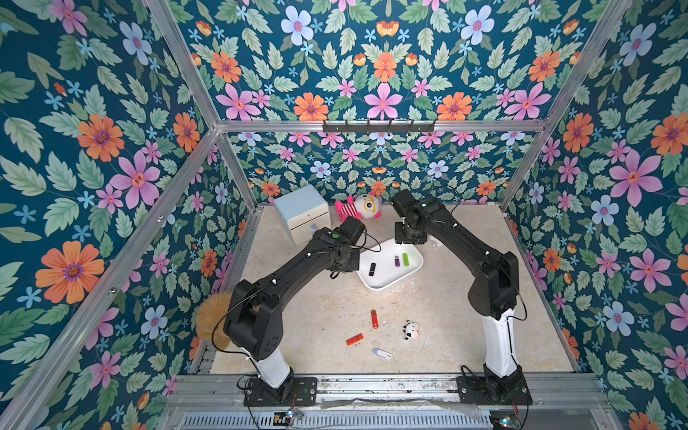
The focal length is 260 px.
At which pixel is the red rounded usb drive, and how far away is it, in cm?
(373, 313), 90.1 cm
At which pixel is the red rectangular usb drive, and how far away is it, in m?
(358, 337), 0.849 m
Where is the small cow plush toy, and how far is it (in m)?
(411, 330), 0.843 m
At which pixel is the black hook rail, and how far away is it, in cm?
(327, 128), 94.1 cm
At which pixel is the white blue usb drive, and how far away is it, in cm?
(378, 352), 81.9 cm
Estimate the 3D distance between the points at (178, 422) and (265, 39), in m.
1.097
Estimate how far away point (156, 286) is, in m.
0.725
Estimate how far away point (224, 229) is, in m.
1.066
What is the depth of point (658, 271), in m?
0.619
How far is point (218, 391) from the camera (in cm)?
76.5
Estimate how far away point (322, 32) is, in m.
0.740
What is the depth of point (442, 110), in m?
0.923
